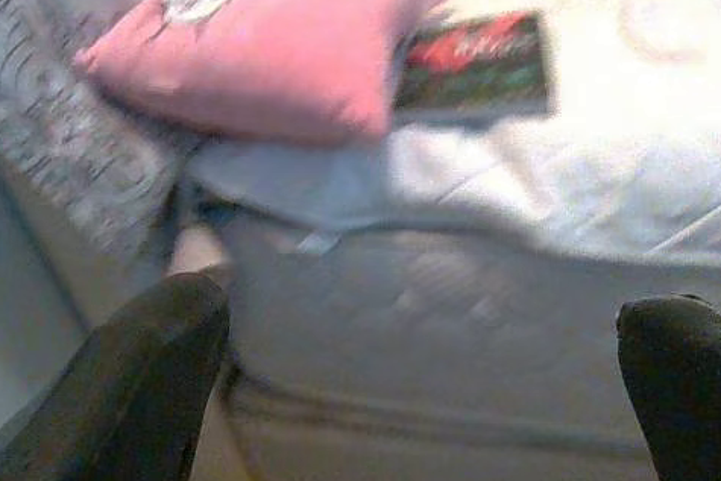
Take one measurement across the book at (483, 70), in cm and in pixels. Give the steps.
True size ≈ 14.0 cm
Edges: (398, 84), (546, 60)
Apparent size = √((546 - 398)² + (84 - 60)²) = 150 px
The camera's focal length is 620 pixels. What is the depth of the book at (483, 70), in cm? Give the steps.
Distance = focal length · true size / apparent size = 620 · 14.0 / 150 = 57.9 cm
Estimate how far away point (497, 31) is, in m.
0.643
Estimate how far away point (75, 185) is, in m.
0.497
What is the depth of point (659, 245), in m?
0.477
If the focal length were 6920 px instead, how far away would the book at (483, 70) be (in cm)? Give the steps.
Distance = focal length · true size / apparent size = 6920 · 14.0 / 150 = 645.9 cm
